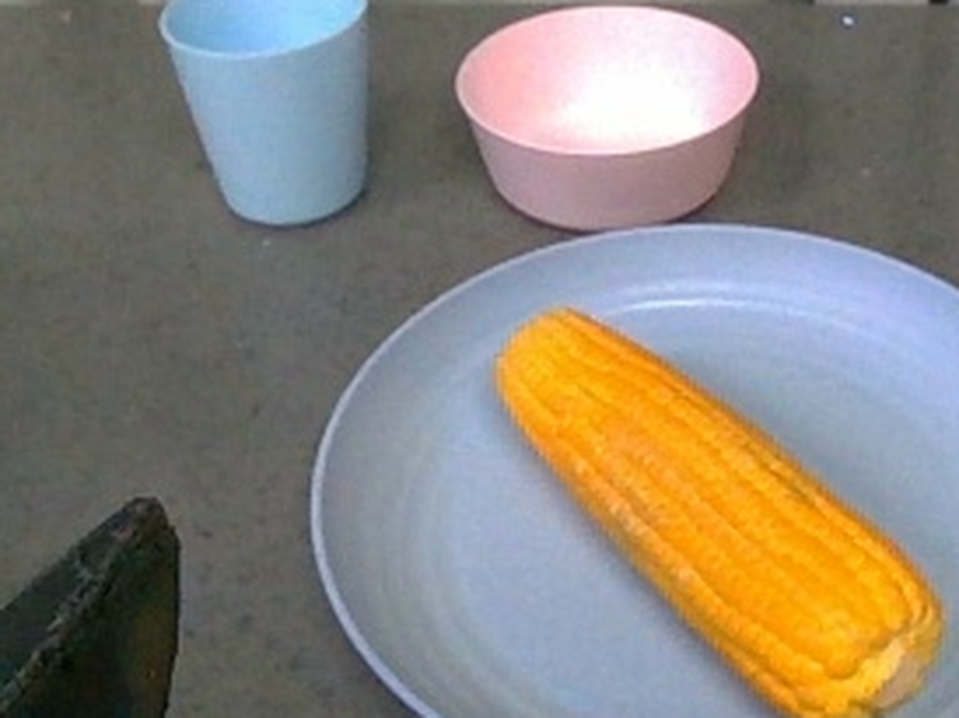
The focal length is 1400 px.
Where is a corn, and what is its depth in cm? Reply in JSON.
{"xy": [778, 572], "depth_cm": 33.8}
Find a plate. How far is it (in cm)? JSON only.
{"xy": [481, 597], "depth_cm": 38.2}
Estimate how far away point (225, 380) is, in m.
0.469
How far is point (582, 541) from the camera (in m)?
0.397
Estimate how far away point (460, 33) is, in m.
0.685
